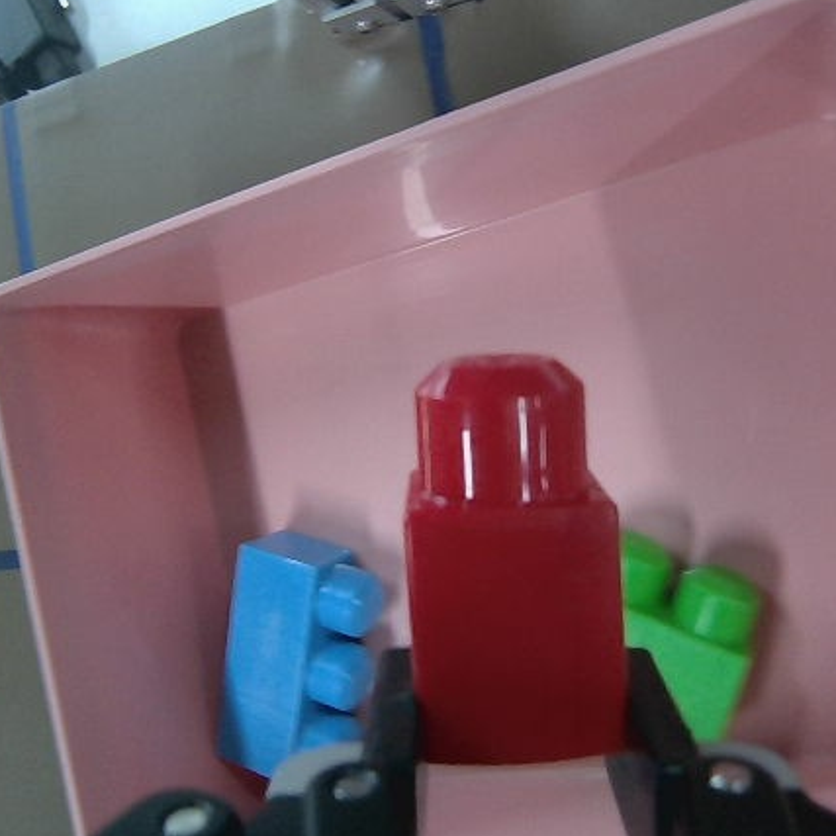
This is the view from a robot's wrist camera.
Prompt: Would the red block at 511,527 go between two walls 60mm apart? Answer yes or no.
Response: Yes

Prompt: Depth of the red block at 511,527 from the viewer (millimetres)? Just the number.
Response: 132

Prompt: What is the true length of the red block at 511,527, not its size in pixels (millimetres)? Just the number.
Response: 59

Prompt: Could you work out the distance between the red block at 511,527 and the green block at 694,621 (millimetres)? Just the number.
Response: 204

